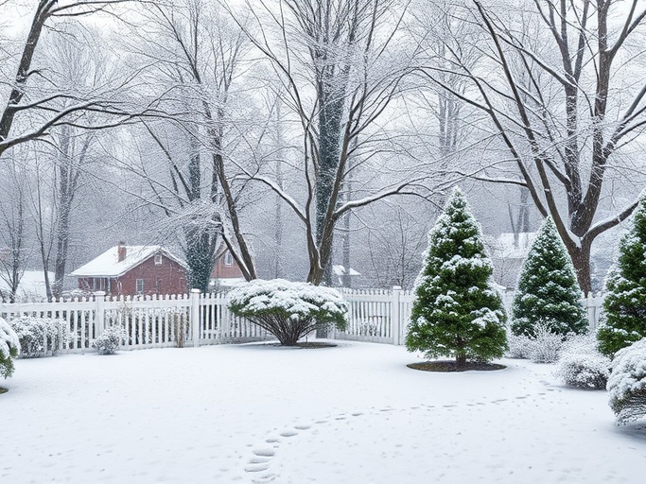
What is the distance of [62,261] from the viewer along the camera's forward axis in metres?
26.2

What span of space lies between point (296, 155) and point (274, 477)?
19.2 meters

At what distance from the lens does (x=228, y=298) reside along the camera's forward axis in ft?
46.3

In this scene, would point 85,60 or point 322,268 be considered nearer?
point 322,268

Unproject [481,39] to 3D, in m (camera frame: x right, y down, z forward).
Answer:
(3.61, -4.62, 14.55)

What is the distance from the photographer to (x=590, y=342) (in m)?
10.4

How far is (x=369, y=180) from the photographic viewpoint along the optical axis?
19496 millimetres

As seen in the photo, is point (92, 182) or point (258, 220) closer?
point (92, 182)

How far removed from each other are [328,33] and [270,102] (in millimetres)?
5936

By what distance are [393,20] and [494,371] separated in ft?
31.9

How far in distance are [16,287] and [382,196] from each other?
15073 mm

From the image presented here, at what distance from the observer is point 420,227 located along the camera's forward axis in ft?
84.1

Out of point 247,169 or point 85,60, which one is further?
point 85,60

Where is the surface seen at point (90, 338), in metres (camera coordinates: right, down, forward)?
(-4.54, 1.89, 12.34)

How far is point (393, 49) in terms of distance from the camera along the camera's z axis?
15.2 meters

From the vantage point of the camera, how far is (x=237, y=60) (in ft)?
60.1

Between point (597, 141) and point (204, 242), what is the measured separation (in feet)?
39.7

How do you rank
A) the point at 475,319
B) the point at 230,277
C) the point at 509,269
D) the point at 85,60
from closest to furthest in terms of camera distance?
the point at 475,319, the point at 85,60, the point at 509,269, the point at 230,277

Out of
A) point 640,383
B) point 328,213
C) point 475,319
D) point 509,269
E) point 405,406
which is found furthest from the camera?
point 509,269

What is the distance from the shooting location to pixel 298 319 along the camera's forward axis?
1321cm

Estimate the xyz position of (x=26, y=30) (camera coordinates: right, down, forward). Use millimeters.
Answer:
(-6380, -4540, 13564)

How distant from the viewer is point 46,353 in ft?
38.2

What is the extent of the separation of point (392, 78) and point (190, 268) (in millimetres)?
9752
